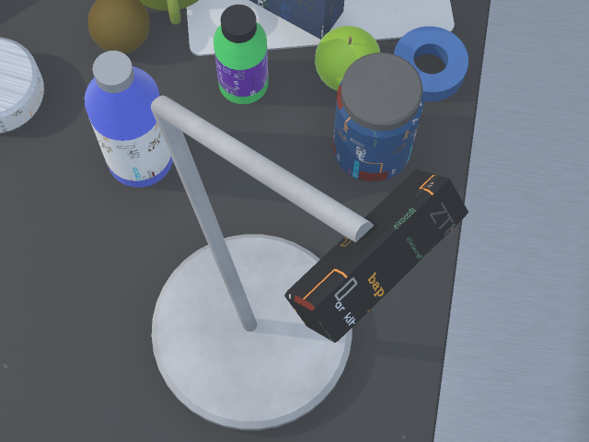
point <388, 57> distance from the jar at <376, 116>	2.2 inches
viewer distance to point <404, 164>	37.3 inches
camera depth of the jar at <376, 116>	33.5 inches
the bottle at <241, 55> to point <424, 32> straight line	7.5 inches
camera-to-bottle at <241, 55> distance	35.8 inches
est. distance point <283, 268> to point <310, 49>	8.9 inches
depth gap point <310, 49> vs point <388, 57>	5.4 inches
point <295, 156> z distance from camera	38.0 inches
